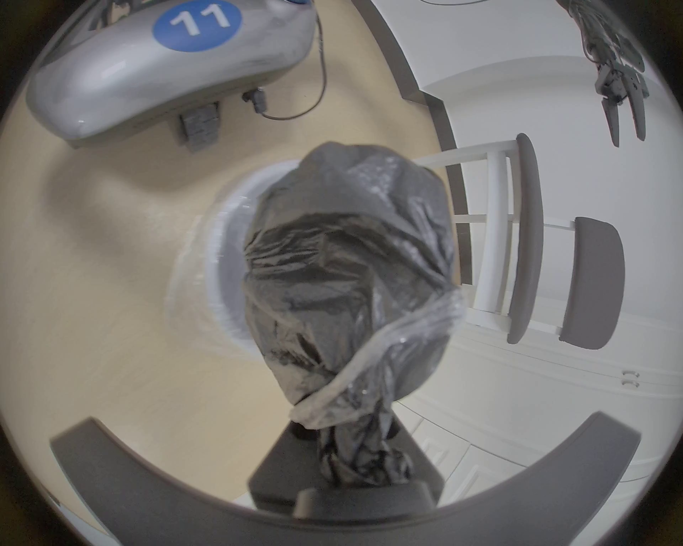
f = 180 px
How far off is the surface at (272,392) from whoever took this picture (centimeters)? Format: JSON
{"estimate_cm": 43.3}
how far away is the surface at (176,259) from the camera in this shot
I need it in centimeters. Format: JSON
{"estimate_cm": 27.5}
distance from camera to the surface at (467,188) (centimeters)? Format: JSON
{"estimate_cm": 85.6}
distance camera the surface at (216,148)
I need it in centimeters. Format: JSON
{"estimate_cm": 28.2}
please estimate depth for the surface at (393,128)
I need it in centimeters. Format: JSON
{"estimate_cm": 59.2}
Who's closer to the camera, the surface at (460,258) or the surface at (202,378)? Format: JSON
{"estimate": "surface at (202,378)"}
